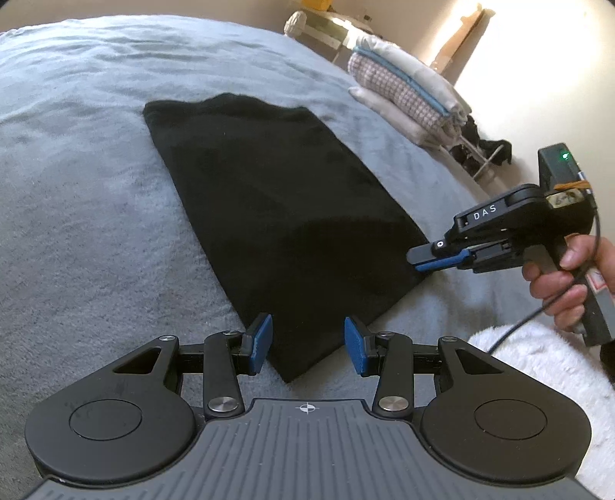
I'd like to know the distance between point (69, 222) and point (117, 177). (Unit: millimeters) About 55 millimeters
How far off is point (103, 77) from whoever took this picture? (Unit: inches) About 9.6 inches
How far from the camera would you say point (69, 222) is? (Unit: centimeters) About 14.0 centimeters
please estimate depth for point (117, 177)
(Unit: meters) About 0.178 meters
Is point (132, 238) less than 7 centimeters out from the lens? No
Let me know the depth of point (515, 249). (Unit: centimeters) About 17.7 centimeters
